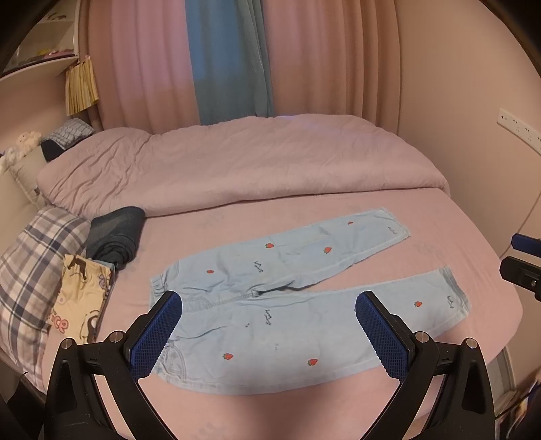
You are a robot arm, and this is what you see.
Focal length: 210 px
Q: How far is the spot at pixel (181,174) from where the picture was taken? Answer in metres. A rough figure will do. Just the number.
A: 0.72
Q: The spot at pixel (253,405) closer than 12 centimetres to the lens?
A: no
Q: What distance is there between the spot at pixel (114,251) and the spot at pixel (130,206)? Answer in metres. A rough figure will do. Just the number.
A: 0.19
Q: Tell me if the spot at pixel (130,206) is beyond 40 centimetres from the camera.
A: yes
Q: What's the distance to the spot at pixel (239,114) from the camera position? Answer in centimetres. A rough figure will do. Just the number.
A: 119
